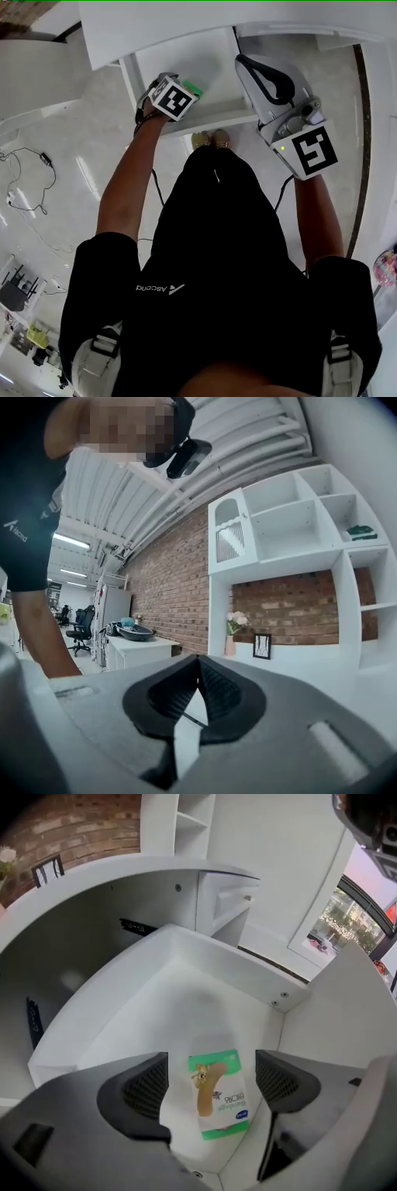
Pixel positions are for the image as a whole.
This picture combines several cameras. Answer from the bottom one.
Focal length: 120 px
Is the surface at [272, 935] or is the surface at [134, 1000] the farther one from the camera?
surface at [272, 935]
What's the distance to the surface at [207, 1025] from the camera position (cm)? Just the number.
17.9
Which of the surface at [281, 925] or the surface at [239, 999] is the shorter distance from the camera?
surface at [239, 999]
